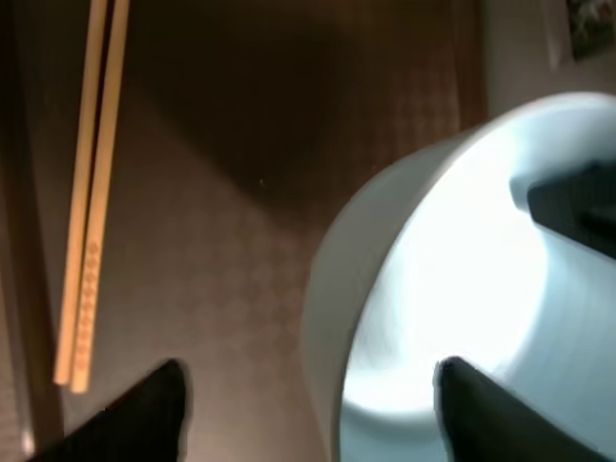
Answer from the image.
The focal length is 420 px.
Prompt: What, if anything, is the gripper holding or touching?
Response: The gripper appears to be positioned at the rim of a white bowl, though it is unclear whether it is gripping it.

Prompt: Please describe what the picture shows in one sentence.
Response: The picture shows a white bowl close to the dark tips of a gripper, with a pair of thin wooden sticks lying on a brown textured surface.

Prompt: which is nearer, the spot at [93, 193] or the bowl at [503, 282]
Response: bowl

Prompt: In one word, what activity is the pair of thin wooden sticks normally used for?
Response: Eating

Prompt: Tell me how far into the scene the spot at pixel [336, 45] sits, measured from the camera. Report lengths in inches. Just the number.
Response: 11

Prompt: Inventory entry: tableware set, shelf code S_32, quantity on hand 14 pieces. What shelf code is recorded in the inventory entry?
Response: Shelf code S_32

